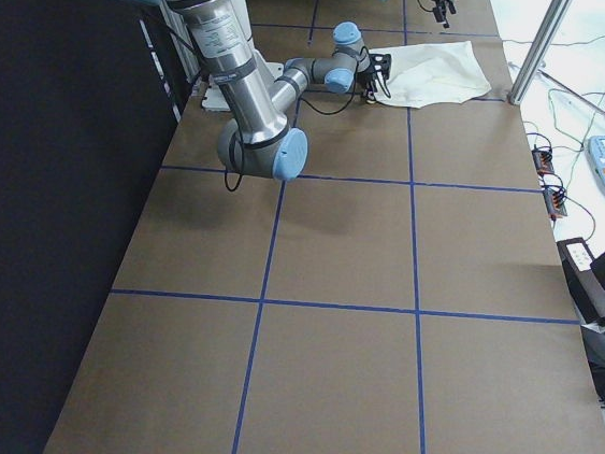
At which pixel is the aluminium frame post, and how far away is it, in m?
(548, 30), 1.190 m
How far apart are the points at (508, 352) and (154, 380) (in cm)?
83.3
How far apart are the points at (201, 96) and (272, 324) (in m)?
0.880
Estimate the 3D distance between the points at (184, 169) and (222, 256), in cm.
34.8
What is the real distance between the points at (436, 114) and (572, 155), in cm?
51.8
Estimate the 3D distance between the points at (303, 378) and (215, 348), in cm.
22.5
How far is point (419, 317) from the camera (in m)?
0.997
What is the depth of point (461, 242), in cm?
111.7
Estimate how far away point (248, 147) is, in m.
0.828
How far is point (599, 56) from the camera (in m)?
1.768
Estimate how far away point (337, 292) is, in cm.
103.0
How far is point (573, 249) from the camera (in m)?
1.145
